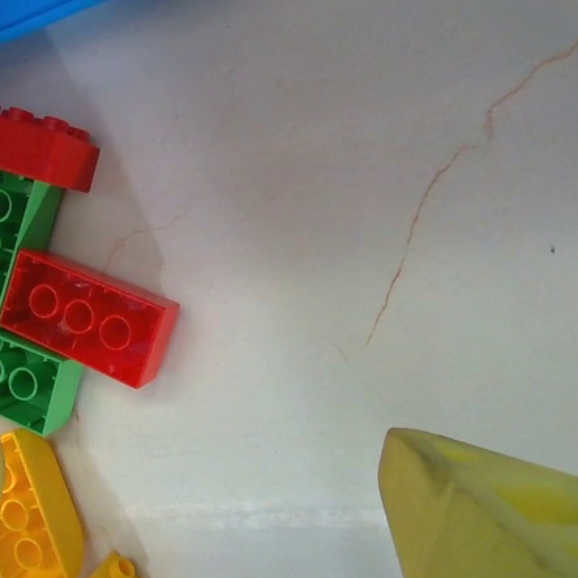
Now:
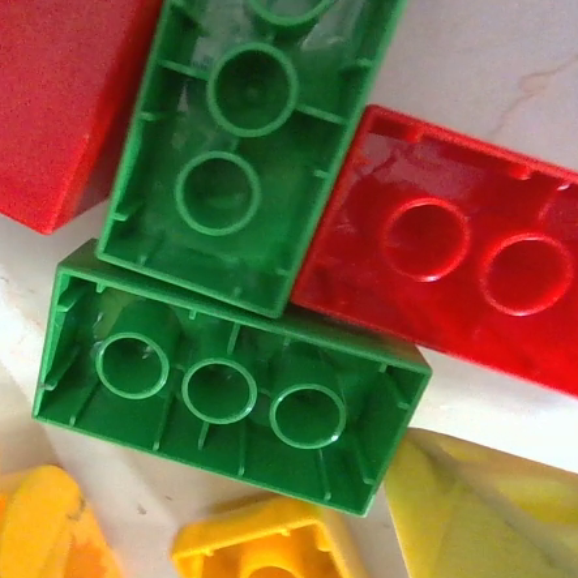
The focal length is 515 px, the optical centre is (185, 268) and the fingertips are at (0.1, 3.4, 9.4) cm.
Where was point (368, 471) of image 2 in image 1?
[44, 412]
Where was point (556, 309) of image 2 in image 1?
[92, 333]
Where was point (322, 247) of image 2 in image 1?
[7, 302]
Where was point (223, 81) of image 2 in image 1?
out of view
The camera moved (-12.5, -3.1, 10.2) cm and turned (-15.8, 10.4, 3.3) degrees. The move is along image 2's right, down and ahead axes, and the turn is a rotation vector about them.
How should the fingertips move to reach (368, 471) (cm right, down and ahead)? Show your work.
In image 1: (44, 412)
Lens distortion: small
With the camera's turn undone = (44, 412) rotated by (15.8, -10.4, -3.3) degrees = (-50, 281)
Shift in x = -50 − 368 = -418 px
Pixels from centre = -50 − 185 = -235 px
Depth = (focal length × move right − pixels from centre × move ahead) ÷ shift = (515 × (-12.5) − (-235) × 10.2) ÷ (-418) = (-6437.5 − (-2397)) ÷ (-418) = -4040.5 ÷ (-418) = 9.7 cm
Right of the camera = (x − centre x) × depth ÷ focal length = (368 − 185) × 9.7 ÷ 515 = 3.4 cm
Down from the camera = (y − centre y) × depth ÷ focal length = (471 − 268) × 9.7 ÷ 515 = 3.8 cm
Offset = (right, down, depth) − fingertips = (3.4, 3.8, 9.7) − (0.1, 3.4, 9.4) = (3.3, 0.4, 0.3) cm
Between the fingers? maybe
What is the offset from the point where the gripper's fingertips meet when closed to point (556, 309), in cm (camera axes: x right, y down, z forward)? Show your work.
In image 1: (92, 333)
Lens distortion: small
With the camera's turn undone = (92, 333) rotated by (15.8, -10.4, -3.3) degrees = (-10, 198)
Shift in x = -10 − 556 = -566 px
Pixels from centre = -10 − 185 = -195 px
Depth = (focal length × move right − pixels from centre × move ahead) ÷ shift = (515 × (-12.5) − (-195) × 10.2) ÷ (-566) = (-6437.5 − (-1989)) ÷ (-566) = -4448.5 ÷ (-566) = 7.9 cm
Right of the camera = (x − centre x) × depth ÷ focal length = (556 − 185) × 7.9 ÷ 515 = 5.7 cm
Down from the camera = (y − centre y) × depth ÷ focal length = (309 − 268) × 7.9 ÷ 515 = 0.6 cm
Offset = (right, down, depth) − fingertips = (5.7, 0.6, 7.9) − (0.1, 3.4, 9.4) = (5.6, -2.8, -1.5) cm
Between the fingers? no
